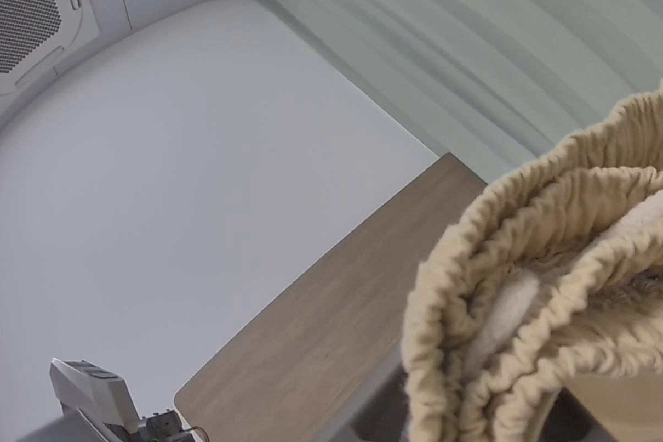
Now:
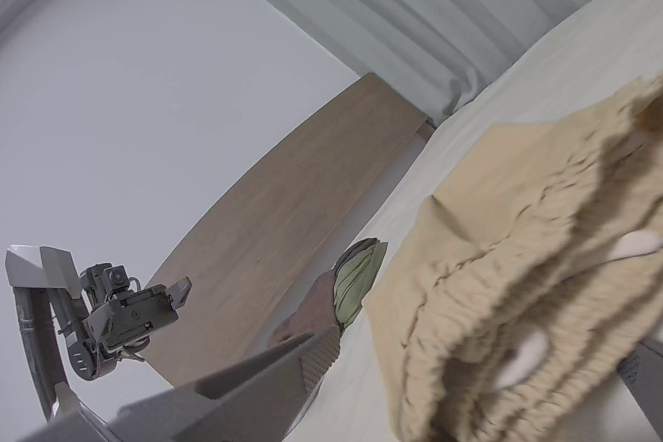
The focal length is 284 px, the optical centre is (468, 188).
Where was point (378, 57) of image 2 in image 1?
[458, 139]
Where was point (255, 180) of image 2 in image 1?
[329, 268]
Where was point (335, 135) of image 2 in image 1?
[413, 223]
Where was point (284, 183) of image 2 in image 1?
[359, 274]
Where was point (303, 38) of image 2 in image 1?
[380, 115]
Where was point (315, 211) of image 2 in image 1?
[390, 306]
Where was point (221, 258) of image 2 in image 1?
[288, 347]
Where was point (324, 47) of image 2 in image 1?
[401, 125]
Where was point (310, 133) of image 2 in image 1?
[387, 220]
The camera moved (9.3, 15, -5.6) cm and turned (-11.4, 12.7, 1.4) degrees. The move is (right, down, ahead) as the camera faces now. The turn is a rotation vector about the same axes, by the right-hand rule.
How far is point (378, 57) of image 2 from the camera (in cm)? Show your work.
Match in image 1: (458, 139)
Lens distortion: too large to triangulate
Depth ≈ 124.4 cm
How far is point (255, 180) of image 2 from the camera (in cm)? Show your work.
Match in image 1: (329, 268)
Lens distortion: too large to triangulate
Depth ≈ 88.8 cm
